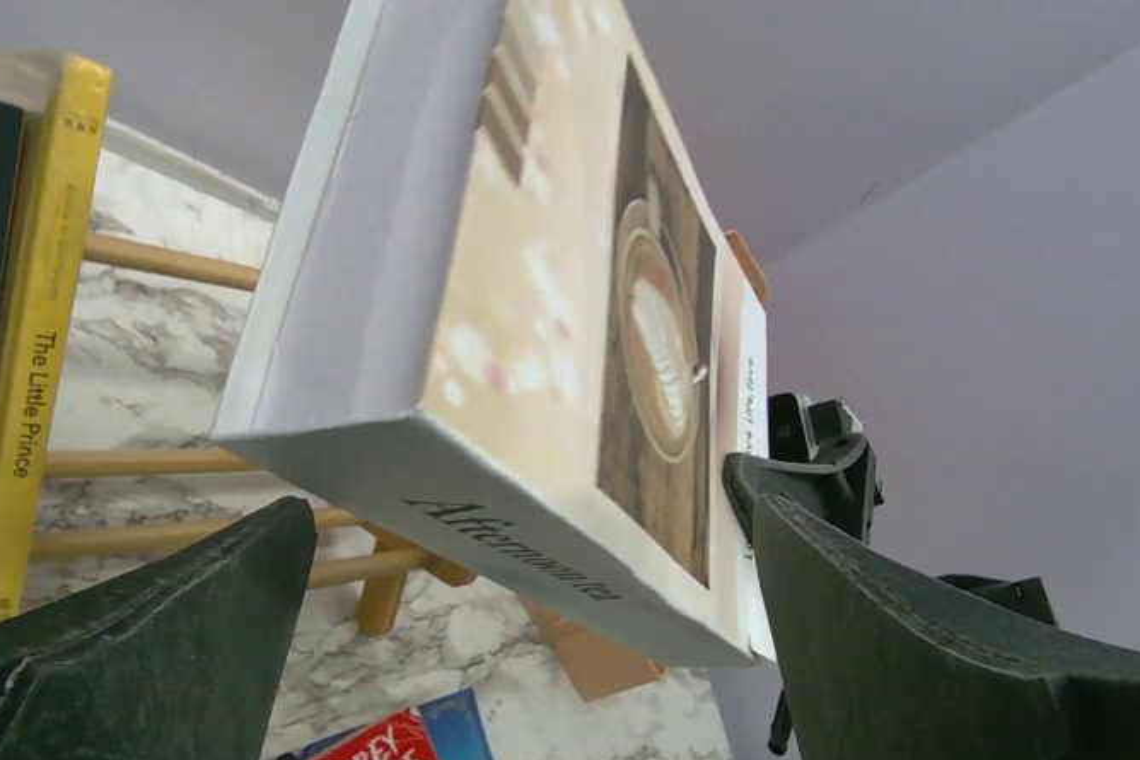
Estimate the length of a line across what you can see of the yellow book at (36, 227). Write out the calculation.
Real span ~ 14.7 cm
Opposite edges: (34, 519), (38, 54)
Apparent span = sqrt((38 - 34)**2 + (519 - 54)**2) = 465 px
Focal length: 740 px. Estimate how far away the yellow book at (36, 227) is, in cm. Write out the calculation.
Distance from the camera = focal length * real span / apparent span = 740 * 14.7 / 465 = 23.4 cm
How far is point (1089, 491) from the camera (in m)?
0.709
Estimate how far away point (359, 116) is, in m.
0.139
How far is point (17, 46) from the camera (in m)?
0.517
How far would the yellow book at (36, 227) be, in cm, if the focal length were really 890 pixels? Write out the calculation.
Distance from the camera = focal length * real span / apparent span = 890 * 14.7 / 465 = 28.1 cm
